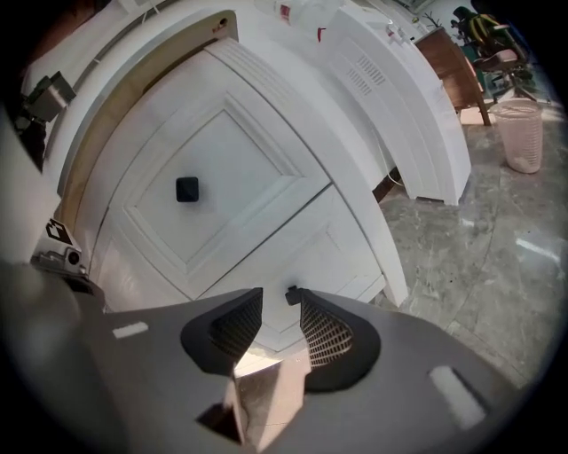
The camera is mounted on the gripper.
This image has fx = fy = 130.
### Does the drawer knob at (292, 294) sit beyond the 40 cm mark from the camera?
no

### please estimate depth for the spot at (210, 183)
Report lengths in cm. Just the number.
16.3

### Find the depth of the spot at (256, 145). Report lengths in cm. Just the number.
16.0

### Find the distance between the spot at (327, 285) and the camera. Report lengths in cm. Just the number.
21.9

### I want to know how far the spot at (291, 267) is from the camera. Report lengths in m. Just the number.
0.199

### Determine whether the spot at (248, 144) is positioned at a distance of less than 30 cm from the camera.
yes

